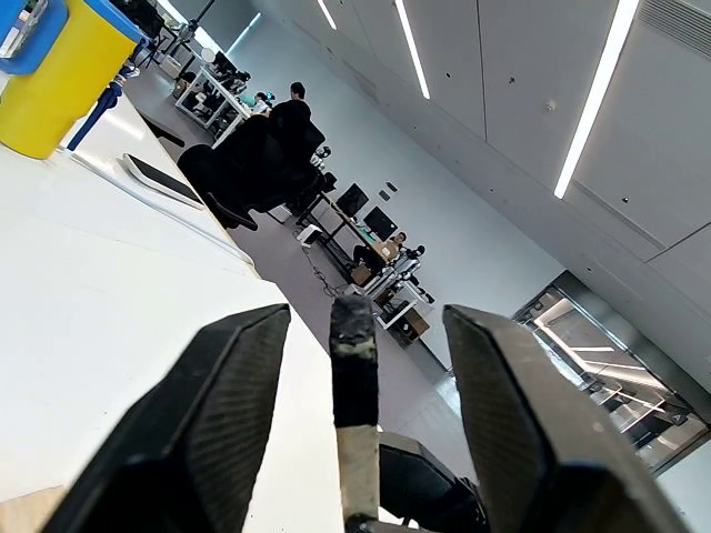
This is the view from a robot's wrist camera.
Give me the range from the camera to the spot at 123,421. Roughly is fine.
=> Roughly 5 centimetres.
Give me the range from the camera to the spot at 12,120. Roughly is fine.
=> Roughly 39 centimetres.
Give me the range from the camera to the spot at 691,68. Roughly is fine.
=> Roughly 163 centimetres.
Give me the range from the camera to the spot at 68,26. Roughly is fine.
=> Roughly 36 centimetres.
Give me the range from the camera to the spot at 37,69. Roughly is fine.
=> Roughly 37 centimetres.
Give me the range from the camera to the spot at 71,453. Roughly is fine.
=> Roughly 22 centimetres.
